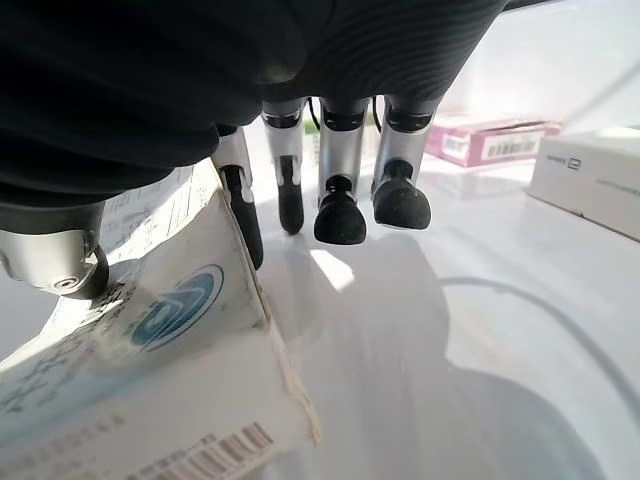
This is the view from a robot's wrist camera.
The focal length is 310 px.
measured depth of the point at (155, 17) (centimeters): 4.1
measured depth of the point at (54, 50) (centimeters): 3.8
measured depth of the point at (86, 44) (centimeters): 3.9
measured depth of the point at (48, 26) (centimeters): 3.7
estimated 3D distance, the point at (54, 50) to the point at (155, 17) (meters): 0.013
